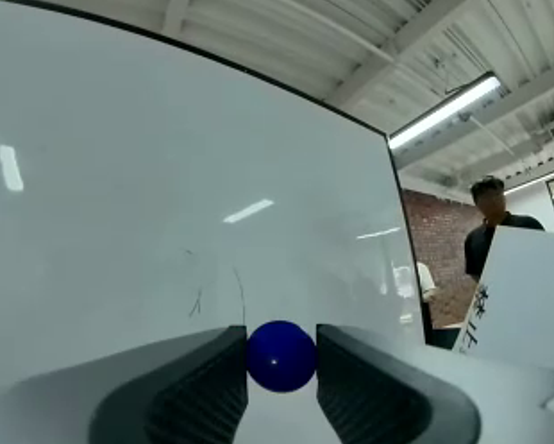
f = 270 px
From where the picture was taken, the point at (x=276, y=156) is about 54 cm away.
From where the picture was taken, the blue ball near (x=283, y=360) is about 10 cm away.
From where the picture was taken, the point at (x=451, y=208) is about 408 cm away.
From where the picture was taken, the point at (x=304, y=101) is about 64 cm away.
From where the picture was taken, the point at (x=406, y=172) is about 362 cm away.
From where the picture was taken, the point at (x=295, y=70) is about 199 cm away.
